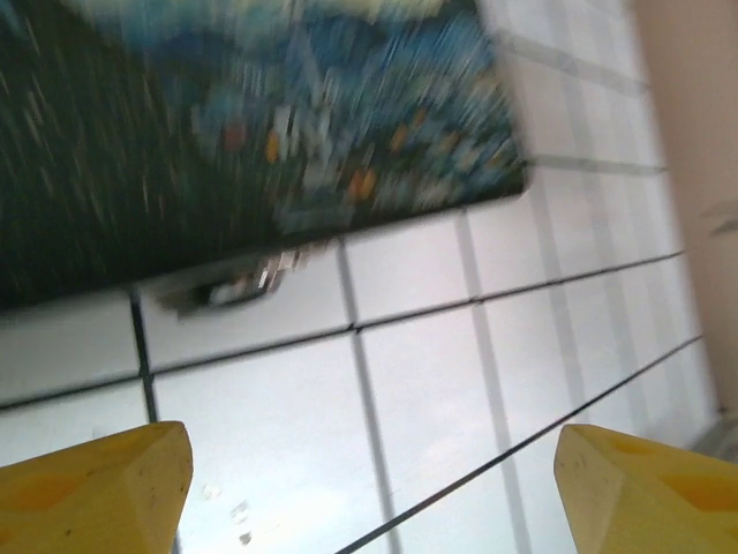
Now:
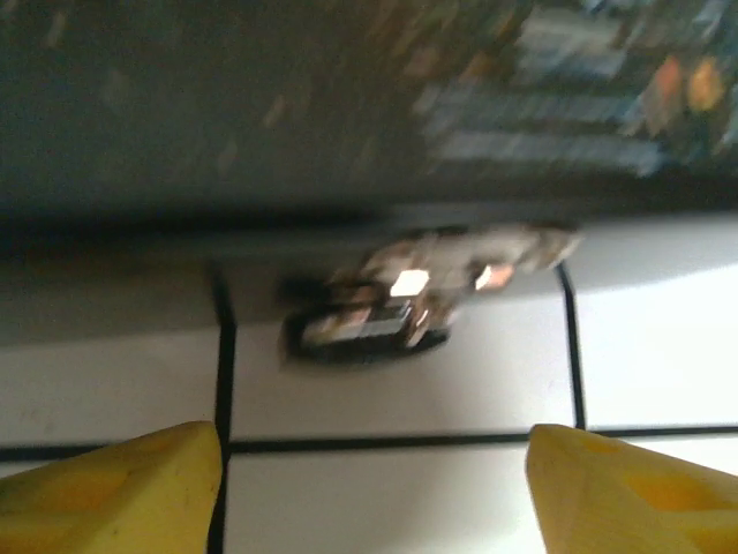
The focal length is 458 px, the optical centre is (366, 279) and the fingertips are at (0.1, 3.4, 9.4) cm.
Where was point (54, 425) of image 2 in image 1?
[29, 384]
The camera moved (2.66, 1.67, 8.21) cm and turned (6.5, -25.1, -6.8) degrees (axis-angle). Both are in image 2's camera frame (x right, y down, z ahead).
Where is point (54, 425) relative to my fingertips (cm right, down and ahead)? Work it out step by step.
In image 1: (29, 384)
Lens distortion: small
Corrected for the turn = (29, 384) rotated by (-6.5, 25.1, 6.8) degrees = (260, 392)
Disparity in x = 260 - 54 = 206 px
Pixels from centre = 260 - 366 = -106 px
Depth = (focal length × move right - pixels from centre × move ahead) / disparity = (458 × 2.66 - (-106) × 8.21) / 206 = (1218.28 - (-870.26)) / 206 = 2088.54 / 206 = 10.1 cm
Right of the camera = (x - centre x) × depth / focal length = (54 - 366) × 10.1 / 458 = -6.9 cm
Down from the camera = (y - centre y) × depth / focal length = (425 - 279) × 10.1 / 458 = 3.2 cm
Offset = (right, down, depth) - fingertips = (-6.9, 3.2, 10.1) - (0.1, 3.4, 9.4) = (-7.0, -0.2, 0.7) cm
Between the fingers? no
